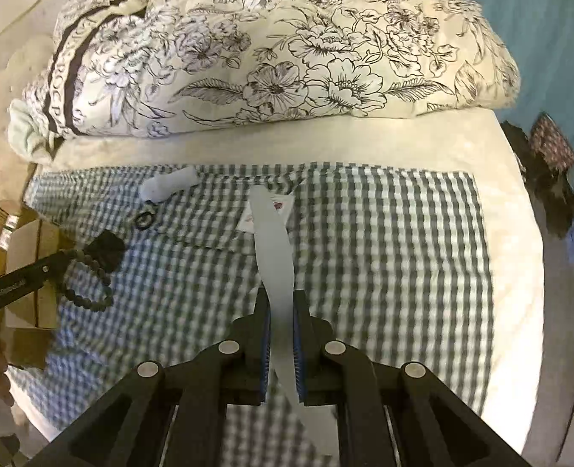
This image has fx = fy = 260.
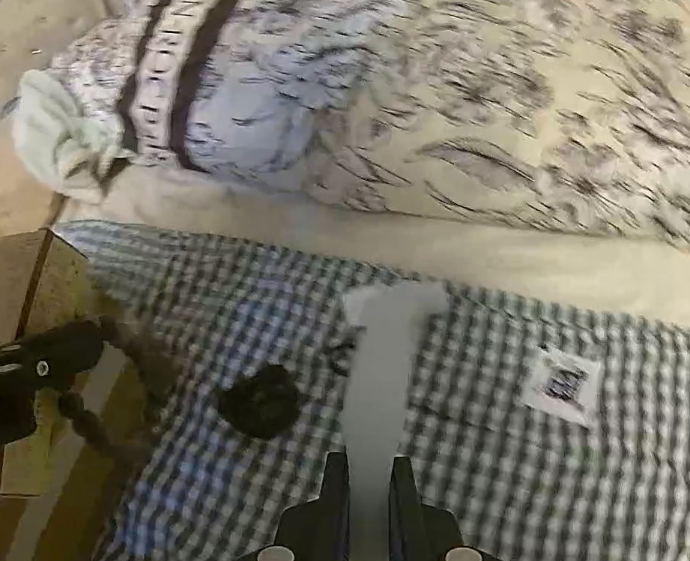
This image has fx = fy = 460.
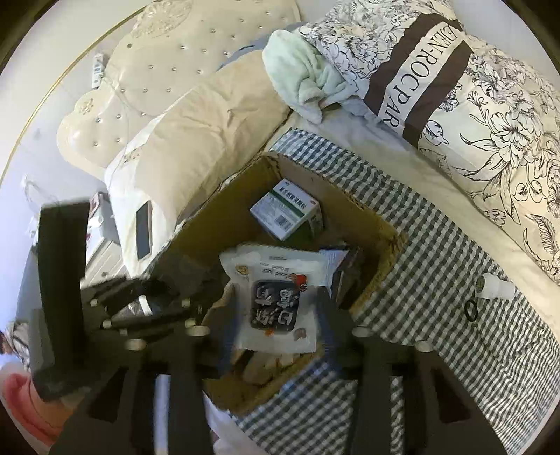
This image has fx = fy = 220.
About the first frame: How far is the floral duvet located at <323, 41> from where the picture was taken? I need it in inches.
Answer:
about 13.5 inches
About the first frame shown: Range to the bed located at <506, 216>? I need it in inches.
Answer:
about 11.7 inches
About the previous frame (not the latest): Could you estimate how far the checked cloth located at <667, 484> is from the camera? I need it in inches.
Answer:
about 11.6 inches
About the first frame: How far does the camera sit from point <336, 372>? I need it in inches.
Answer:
about 2.7 inches
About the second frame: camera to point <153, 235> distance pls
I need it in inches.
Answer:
about 23.6 inches
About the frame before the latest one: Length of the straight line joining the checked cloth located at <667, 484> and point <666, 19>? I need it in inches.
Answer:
about 22.2 inches
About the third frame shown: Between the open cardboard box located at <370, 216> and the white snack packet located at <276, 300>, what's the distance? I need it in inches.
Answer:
about 6.1 inches
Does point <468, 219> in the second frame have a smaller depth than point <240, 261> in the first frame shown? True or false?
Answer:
false
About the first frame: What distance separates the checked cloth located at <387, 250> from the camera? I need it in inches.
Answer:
about 12.2 inches
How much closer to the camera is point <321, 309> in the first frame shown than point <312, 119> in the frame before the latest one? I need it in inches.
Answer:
7.3 inches
